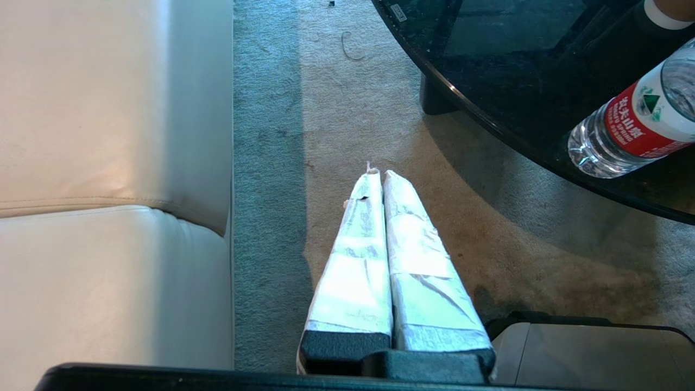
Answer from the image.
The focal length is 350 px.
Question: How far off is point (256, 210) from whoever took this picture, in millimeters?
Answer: 782 mm

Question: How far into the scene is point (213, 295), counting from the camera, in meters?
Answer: 0.478 m

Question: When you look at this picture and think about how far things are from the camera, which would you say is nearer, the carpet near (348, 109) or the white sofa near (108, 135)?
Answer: the white sofa

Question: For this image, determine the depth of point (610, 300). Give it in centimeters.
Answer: 72.3 cm

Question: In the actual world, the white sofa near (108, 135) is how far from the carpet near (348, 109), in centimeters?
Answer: 55.6 cm

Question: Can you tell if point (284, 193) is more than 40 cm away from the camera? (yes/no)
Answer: yes

